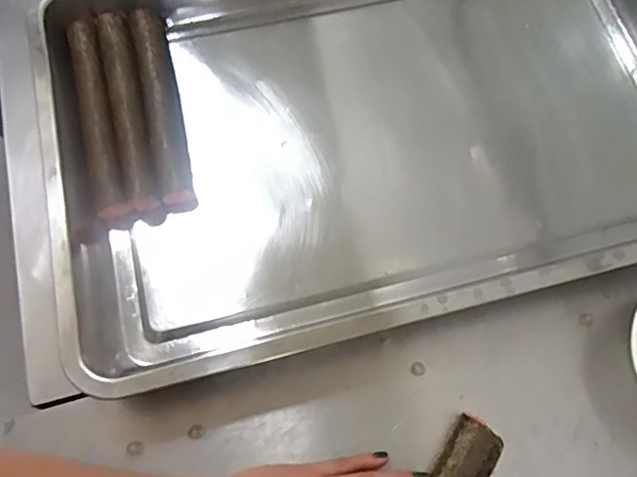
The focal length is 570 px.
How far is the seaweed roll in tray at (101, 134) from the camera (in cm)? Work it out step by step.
Opposite edges: (73, 21), (118, 225)
Physical span ≈ 18.5 cm
Apparent span = sqrt((118 - 73)^2 + (225 - 21)^2) = 209 px
Depth = focal length * physical span / apparent span = 570 * 18.5 / 209 = 50.5 cm
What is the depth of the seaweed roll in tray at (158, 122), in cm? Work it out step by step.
Opposite edges: (145, 8), (179, 212)
Physical span ≈ 18.5 cm
Apparent span = sqrt((179 - 145)^2 + (212 - 8)^2) = 207 px
Depth = focal length * physical span / apparent span = 570 * 18.5 / 207 = 50.9 cm
